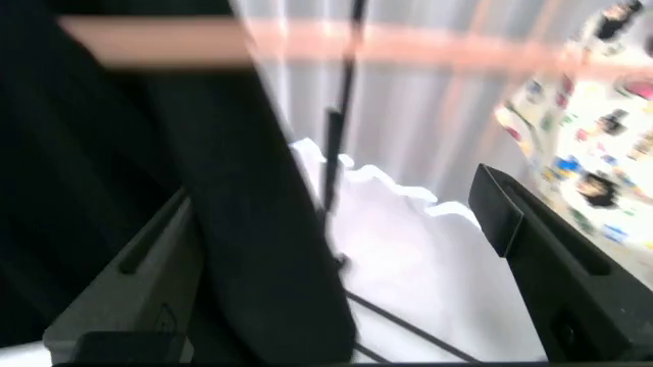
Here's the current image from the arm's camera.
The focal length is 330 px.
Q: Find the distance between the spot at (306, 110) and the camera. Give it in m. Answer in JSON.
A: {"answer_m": 1.453}
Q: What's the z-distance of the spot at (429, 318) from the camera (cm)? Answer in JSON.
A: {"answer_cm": 110.5}
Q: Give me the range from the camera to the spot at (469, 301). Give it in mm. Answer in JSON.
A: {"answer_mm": 1148}
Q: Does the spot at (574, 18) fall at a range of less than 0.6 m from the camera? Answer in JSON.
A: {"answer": false}
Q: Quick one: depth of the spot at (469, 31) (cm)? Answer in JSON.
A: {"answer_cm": 93.6}
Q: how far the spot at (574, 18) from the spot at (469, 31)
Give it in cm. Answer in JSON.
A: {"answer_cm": 24.2}
